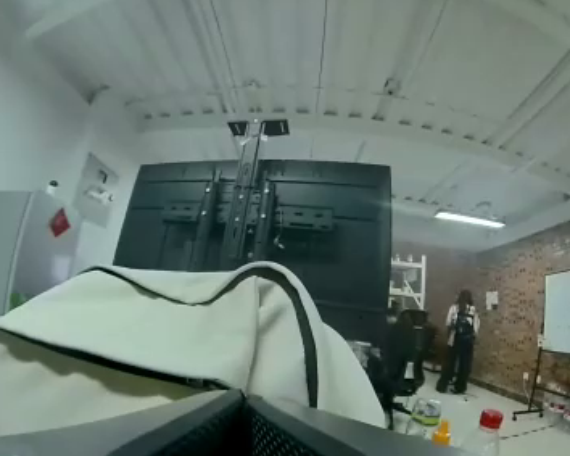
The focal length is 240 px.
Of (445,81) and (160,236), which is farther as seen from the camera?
(445,81)

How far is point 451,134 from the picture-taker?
2343 millimetres

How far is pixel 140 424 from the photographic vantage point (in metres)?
0.059

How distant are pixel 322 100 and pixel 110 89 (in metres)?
2.100

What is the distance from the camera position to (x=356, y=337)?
75.2 cm

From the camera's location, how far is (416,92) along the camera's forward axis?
6.465ft

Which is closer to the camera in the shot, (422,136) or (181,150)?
(422,136)

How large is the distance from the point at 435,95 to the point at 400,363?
8.136 ft

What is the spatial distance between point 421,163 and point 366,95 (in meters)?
1.259

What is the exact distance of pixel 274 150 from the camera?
117.82 inches

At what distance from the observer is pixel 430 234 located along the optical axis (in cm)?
380.5

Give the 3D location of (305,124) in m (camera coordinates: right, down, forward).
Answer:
(0.211, -1.018, 2.388)

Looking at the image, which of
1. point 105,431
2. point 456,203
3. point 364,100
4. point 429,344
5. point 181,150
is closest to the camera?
point 105,431

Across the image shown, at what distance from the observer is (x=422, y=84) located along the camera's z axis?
187.4 centimetres

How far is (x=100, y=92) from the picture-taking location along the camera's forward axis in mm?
1918

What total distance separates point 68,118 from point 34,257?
143.9cm

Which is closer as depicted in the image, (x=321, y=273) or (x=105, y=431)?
(x=105, y=431)

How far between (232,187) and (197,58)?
1.651m

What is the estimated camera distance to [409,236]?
3.816 metres

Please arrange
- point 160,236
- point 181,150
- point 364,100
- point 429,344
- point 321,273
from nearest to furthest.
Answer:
point 321,273 → point 160,236 → point 364,100 → point 429,344 → point 181,150

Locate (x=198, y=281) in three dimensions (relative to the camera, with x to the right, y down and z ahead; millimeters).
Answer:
(-93, 56, 247)

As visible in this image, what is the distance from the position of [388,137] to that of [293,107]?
3.176 ft

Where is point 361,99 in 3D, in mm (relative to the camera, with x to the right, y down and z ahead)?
(713, -1184, 2155)
